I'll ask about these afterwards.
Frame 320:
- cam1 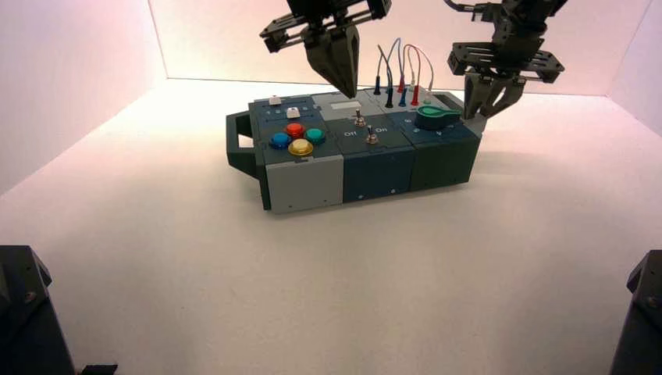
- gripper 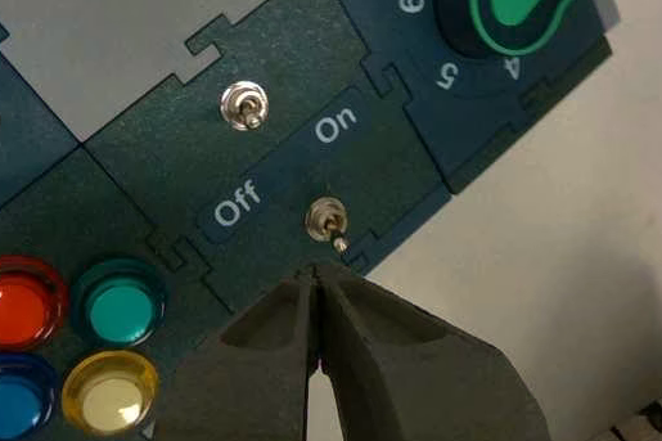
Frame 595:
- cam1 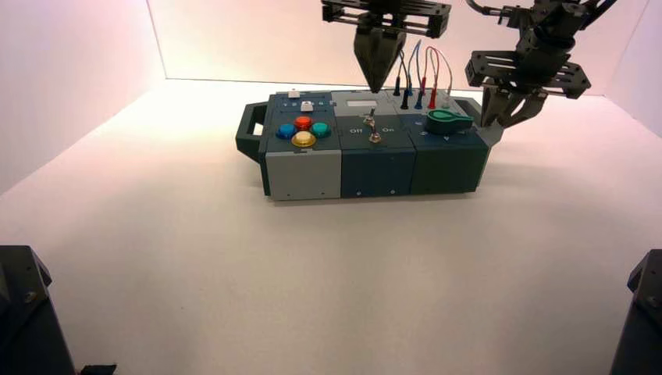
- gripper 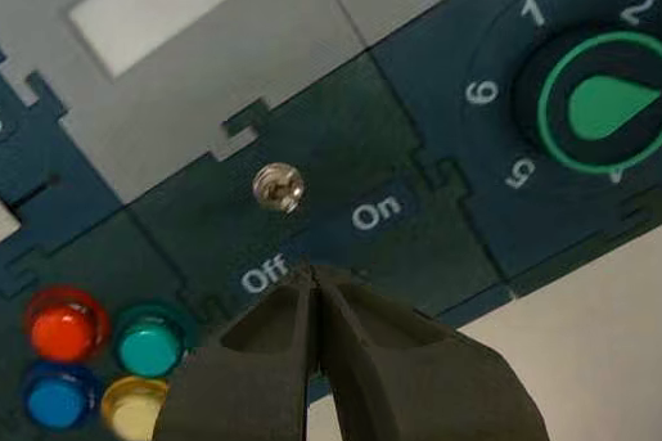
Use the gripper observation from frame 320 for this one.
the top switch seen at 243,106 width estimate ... 1.7 centimetres
